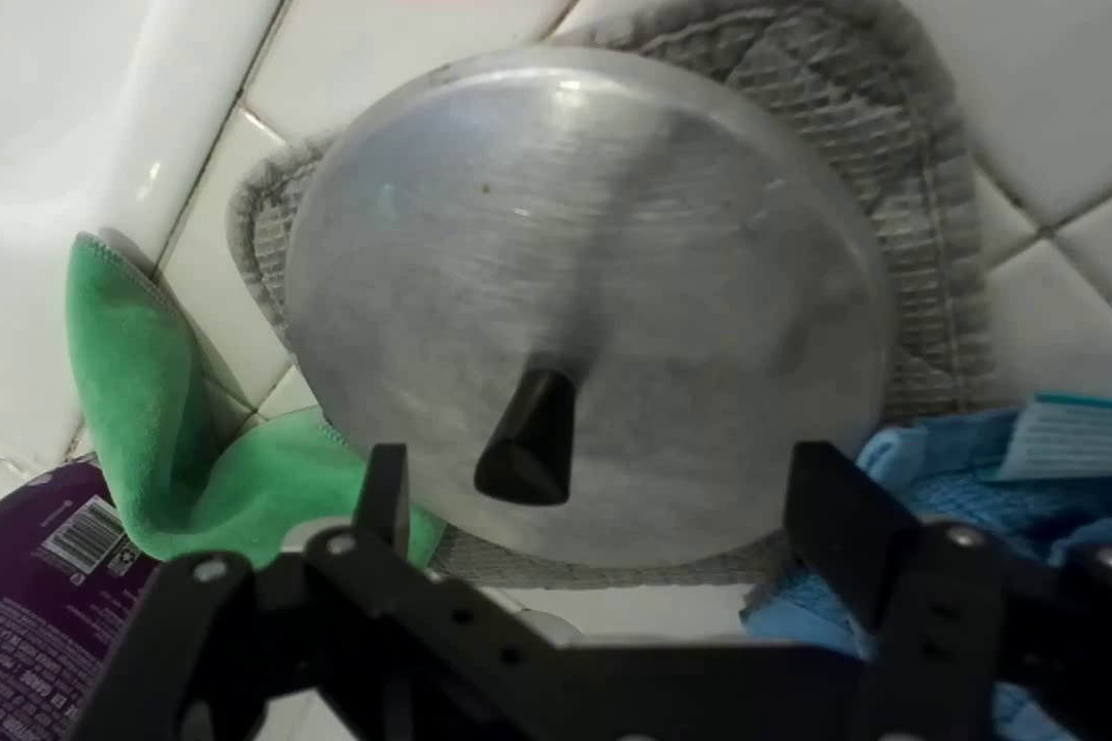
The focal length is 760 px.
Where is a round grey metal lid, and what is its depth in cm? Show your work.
Position in the image: (574, 222)
Opposite edges: (291, 246), (887, 366)
Span in pixels = √((887 − 291)² + (366 − 246)²) = 608 px
Real span ≈ 14.3 cm
Depth = focal length × real span ÷ span in pixels = 760 × 14.3 ÷ 608 = 17.9 cm
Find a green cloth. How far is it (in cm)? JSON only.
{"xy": [207, 497], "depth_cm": 26.4}
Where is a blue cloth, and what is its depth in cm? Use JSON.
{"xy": [931, 461], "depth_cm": 18.5}
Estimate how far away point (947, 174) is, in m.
0.156
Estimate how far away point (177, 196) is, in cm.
23.3
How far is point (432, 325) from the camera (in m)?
0.192
